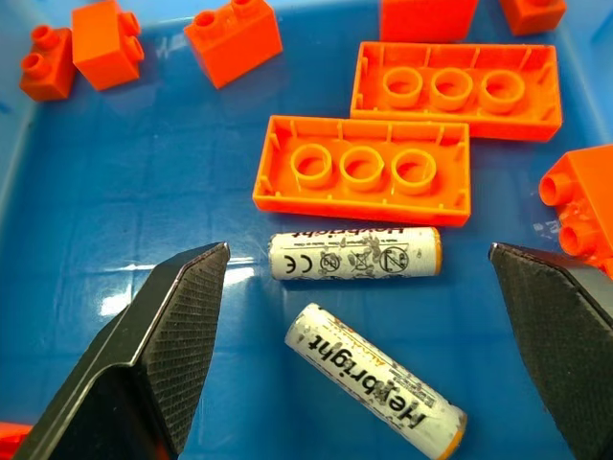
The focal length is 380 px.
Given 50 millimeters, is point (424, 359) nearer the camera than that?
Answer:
no
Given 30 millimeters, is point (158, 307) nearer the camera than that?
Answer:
no
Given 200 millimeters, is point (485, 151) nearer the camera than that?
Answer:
yes
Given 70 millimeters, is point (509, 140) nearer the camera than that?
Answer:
no
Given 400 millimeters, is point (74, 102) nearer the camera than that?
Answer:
yes
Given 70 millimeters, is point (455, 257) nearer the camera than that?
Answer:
no
